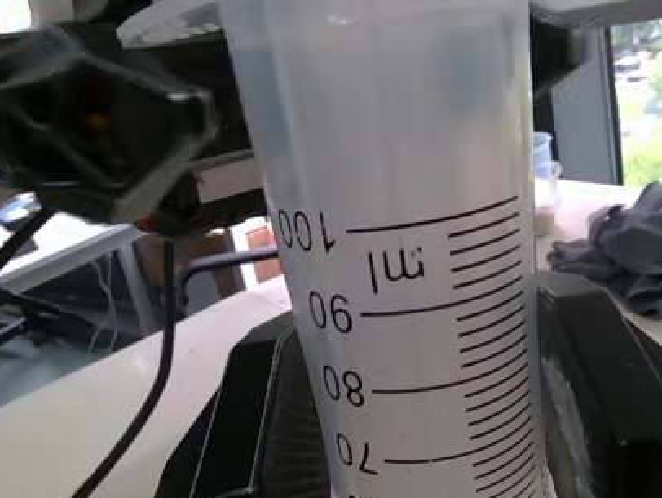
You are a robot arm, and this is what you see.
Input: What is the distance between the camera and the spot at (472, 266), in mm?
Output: 74 millimetres.
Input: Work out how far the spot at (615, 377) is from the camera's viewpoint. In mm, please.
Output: 64 millimetres.
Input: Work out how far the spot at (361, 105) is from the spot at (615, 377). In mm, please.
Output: 39 millimetres.
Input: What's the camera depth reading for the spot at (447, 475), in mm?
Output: 81 millimetres.
